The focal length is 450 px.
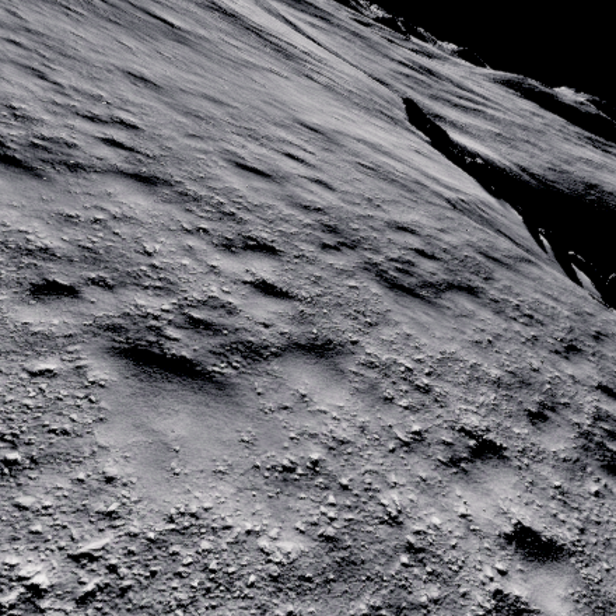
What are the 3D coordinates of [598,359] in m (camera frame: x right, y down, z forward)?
(5.43, 0.95, 7.76)

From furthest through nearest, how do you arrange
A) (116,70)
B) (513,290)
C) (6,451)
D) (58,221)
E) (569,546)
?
(116,70) → (513,290) → (58,221) → (569,546) → (6,451)

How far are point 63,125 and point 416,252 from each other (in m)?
6.44

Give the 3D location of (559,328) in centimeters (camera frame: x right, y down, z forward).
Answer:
(494, 39, 825)

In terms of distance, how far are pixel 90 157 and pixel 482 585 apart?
749cm

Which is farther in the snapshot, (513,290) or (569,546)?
(513,290)

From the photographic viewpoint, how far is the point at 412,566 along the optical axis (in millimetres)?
3514

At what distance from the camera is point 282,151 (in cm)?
1077

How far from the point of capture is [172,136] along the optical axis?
29.8ft

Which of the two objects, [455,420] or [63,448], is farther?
[455,420]

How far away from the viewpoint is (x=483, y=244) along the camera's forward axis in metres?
10.7

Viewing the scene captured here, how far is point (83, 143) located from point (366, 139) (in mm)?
10011

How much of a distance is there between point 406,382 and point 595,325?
6287 millimetres

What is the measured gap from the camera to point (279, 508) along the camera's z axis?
3579mm

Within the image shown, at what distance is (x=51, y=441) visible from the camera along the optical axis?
137 inches

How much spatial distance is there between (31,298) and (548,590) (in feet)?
17.7

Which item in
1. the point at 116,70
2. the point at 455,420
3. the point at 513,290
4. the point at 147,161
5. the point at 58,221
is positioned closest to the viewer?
the point at 455,420

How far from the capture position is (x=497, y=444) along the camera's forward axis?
16.4 ft

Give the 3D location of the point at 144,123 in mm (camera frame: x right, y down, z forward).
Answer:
(-3067, -3555, 9085)

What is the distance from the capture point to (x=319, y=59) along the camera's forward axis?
88.9 ft

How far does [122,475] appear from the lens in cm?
344

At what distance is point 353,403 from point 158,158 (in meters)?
5.69

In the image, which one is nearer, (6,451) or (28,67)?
(6,451)
